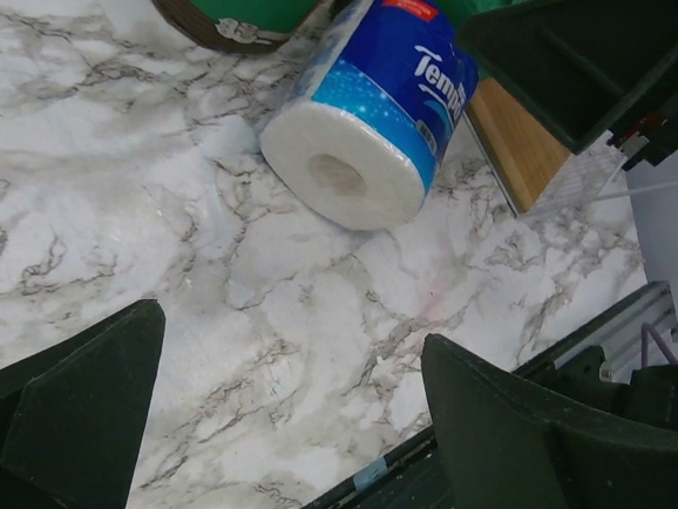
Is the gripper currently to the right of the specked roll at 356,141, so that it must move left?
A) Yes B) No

B

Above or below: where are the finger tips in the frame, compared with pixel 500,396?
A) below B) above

B

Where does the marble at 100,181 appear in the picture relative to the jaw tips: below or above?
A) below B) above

B

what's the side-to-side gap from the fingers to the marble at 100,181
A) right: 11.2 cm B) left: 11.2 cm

B

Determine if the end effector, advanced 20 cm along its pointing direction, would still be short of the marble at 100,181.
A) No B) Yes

A

